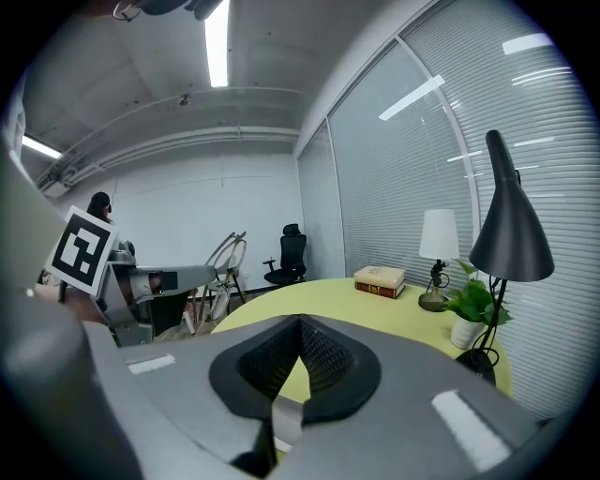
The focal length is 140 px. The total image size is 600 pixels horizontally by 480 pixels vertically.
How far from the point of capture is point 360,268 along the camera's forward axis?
121.2 cm

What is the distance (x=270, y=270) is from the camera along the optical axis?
7.967 ft

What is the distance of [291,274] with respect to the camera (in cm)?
211.5

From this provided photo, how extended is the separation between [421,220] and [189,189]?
312.2cm

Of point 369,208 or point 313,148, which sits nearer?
point 369,208

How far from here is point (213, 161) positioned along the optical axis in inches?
85.01

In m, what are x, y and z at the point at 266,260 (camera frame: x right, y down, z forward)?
(-0.590, 0.320, 2.414)

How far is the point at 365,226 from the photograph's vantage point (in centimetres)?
111.3

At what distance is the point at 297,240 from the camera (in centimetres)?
221.1

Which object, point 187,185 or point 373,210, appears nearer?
point 373,210

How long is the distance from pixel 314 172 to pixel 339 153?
2.002 feet

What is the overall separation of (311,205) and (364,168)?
1.107 metres

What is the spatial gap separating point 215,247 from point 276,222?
44.71 inches

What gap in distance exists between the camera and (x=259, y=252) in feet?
7.815

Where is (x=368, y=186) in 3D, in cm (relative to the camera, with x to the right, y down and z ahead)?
(53.5, -43.7, 100.9)

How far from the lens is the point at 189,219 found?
6.870ft

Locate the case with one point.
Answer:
[287,416]

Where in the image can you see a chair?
(225, 255)
